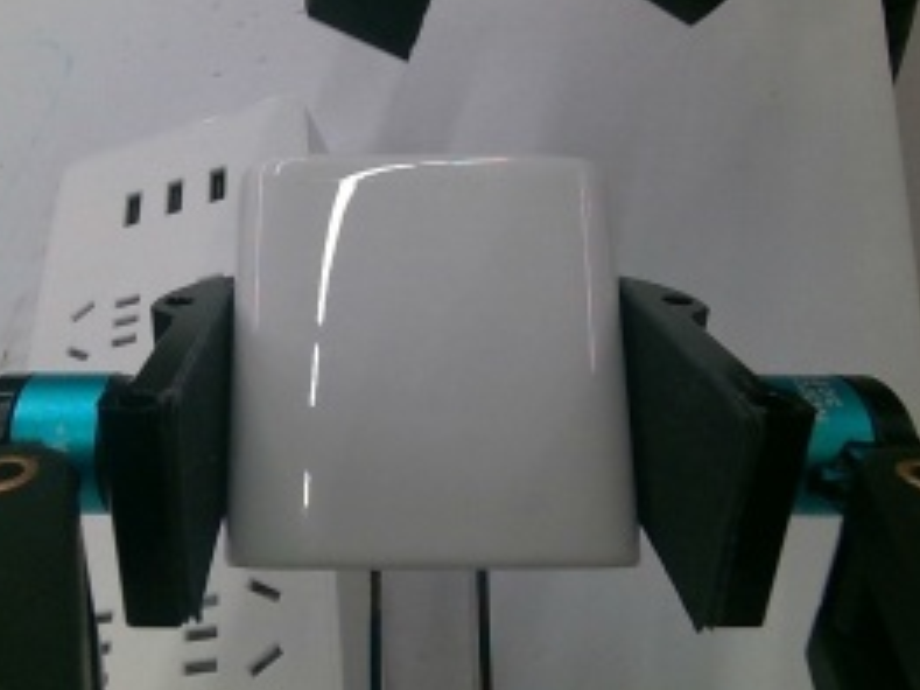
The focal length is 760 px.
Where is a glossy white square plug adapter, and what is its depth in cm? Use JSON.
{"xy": [432, 450], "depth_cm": 7.7}
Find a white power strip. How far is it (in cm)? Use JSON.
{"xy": [243, 681], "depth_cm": 15.1}
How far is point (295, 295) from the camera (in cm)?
8.2
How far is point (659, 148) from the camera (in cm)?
21.9
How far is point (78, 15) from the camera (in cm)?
35.6
